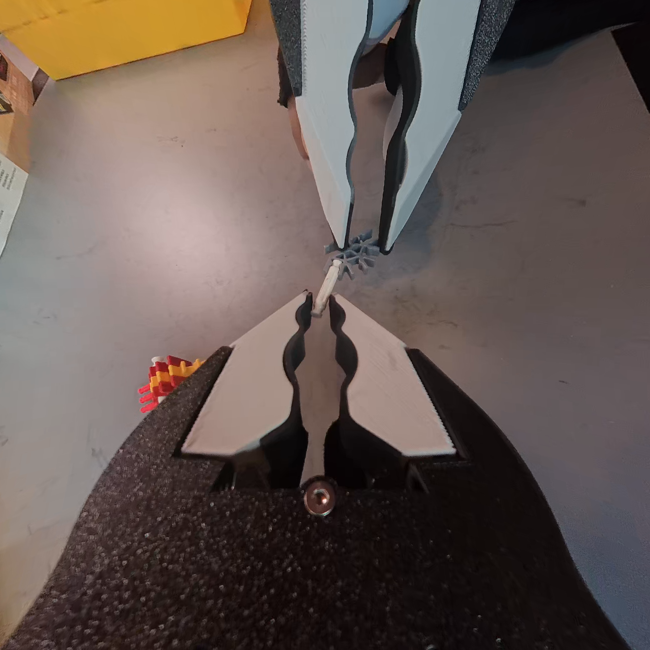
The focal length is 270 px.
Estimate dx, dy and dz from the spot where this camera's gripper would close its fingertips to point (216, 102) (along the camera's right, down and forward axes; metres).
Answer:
(-0.106, -0.202, 0.113)

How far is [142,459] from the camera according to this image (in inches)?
2.43

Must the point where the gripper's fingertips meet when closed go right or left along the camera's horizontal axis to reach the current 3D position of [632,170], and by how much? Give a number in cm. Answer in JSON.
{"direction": "right", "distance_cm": 17.9}

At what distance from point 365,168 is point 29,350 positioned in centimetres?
29.0

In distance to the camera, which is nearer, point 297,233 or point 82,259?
point 297,233

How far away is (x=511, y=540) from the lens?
1.96 inches

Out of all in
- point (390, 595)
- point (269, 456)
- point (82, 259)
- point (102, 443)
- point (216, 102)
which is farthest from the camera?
point (216, 102)

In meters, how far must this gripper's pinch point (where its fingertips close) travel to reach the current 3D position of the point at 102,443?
0.167

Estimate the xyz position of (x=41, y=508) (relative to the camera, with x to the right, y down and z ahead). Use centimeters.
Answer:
(-17.1, 11.1, 16.5)

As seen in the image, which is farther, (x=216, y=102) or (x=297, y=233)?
(x=216, y=102)

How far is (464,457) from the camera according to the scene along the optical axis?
63 millimetres

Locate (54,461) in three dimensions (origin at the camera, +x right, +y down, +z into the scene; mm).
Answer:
(-172, 87, 174)

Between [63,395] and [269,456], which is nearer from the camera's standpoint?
[269,456]

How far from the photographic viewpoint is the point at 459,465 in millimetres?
62

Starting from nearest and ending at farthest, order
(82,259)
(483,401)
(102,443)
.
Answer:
(483,401), (102,443), (82,259)

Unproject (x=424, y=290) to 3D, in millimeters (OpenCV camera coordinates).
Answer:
(59, -20, 162)

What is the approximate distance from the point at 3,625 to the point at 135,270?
217mm

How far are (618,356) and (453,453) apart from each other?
0.130 m

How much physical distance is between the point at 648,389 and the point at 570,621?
0.141m

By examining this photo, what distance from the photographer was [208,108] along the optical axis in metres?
0.265

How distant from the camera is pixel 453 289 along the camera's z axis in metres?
0.158

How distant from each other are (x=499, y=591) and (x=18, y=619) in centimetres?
24.8

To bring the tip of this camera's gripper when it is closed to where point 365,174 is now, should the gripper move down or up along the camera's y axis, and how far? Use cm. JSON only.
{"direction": "up", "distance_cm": 9.5}

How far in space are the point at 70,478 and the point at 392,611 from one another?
217 mm

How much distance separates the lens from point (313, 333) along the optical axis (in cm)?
16.8

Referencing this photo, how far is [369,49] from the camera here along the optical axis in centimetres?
15.7

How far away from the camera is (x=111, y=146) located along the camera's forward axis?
0.277m
